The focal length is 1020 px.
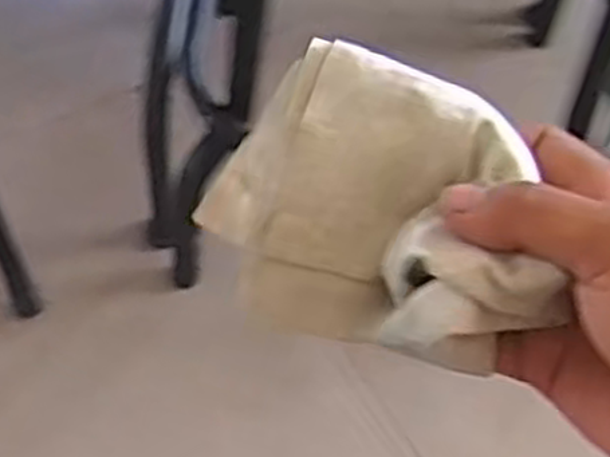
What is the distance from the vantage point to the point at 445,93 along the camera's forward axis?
369 mm

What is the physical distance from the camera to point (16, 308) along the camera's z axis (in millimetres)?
848

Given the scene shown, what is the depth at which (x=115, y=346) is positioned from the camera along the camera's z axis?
0.83 metres

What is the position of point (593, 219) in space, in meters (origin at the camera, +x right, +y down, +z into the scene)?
(0.089, -0.003, 0.317)

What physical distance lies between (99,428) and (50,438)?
4.1 cm

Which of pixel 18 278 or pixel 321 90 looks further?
pixel 18 278

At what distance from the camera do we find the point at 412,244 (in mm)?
343

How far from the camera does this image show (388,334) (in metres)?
0.36

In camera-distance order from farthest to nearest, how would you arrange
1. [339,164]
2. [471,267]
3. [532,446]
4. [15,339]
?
[15,339] > [532,446] > [339,164] > [471,267]

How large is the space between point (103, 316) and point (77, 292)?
0.112 feet

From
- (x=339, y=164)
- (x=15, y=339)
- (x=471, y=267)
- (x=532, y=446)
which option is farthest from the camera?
(x=15, y=339)

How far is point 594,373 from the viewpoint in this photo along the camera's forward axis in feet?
1.16

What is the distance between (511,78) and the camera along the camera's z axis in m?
1.09

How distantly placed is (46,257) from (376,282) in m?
0.56

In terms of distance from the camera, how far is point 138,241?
886 mm

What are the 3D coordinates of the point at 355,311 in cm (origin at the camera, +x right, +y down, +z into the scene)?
(1.8, 3.0, 37.1)

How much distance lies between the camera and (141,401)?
0.81 m

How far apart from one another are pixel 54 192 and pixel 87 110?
0.349ft

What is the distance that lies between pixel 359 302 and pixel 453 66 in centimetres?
80.0

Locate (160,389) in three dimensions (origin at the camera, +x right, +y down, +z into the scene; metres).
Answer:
(-0.116, 0.129, 0.814)

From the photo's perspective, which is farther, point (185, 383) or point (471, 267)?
point (185, 383)

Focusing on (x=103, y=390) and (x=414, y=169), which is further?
(x=103, y=390)
